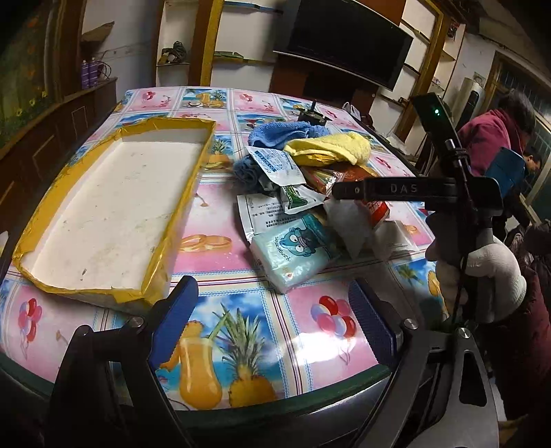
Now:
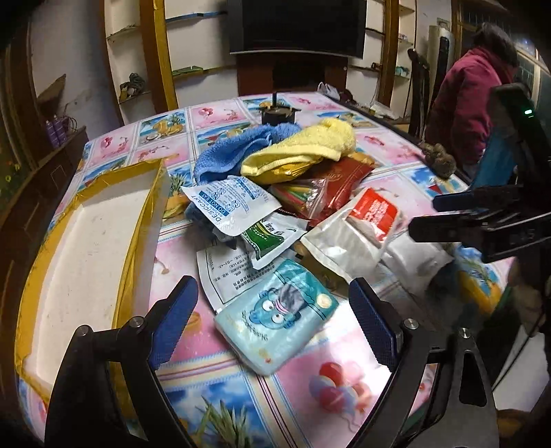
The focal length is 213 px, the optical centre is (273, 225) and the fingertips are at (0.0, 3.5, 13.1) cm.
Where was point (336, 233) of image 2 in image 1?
[345, 209]
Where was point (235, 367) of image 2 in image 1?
[255, 284]
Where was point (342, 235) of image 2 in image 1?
[348, 211]
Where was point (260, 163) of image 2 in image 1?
[298, 147]
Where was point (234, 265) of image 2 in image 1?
[270, 208]
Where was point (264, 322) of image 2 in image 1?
[289, 248]
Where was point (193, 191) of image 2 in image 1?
[249, 149]
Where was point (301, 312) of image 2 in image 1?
[316, 249]
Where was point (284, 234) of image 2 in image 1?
[307, 199]
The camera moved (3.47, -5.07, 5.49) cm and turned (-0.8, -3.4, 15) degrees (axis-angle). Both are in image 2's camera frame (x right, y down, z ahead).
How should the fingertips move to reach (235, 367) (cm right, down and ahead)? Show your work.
In image 1: (255, 284)
Lens distortion: too large to triangulate
Estimated depth ≈ 12.3 cm
Right of the camera ≈ -2.7 cm
Down from the camera ≈ 10.0 cm
From the fingertips = (right, down, depth) - fingertips = (-2.7, 10.0, 12.3) - (0.0, 3.5, 13.1) = (-2.7, 6.5, -0.8) cm
Would closing now pinch that exact spot? no
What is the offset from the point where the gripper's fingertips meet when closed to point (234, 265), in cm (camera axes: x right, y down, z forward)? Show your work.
In image 1: (270, 208)
Lens distortion: small
With the camera's turn undone = (270, 208) rotated by (0.8, 3.4, -15) degrees = (278, 205)
Parallax in y = 205 - 265 = -60 px
Pixels from centre = 205 - 225 = -20 px
Depth = (focal length * move down - pixels from centre * move ahead) / parallax = (213 * (-5.07) - (-20) * 5.49) / (-60) = (-1079.91 - (-109.8)) / (-60) = -970.11 / (-60) = 16.2 cm
Right of the camera = (x - centre x) * depth / focal length = (234 - 273) * 16.2 / 213 = -3.0 cm
Down from the camera = (y - centre y) * depth / focal length = (265 - 225) * 16.2 / 213 = 3.0 cm
From the fingertips = (right, down, depth) - fingertips = (-3.0, 3.0, 16.2) - (0.0, 3.5, 13.1) = (-3.0, -0.5, 3.1) cm
Would closing now pinch that exact spot? no
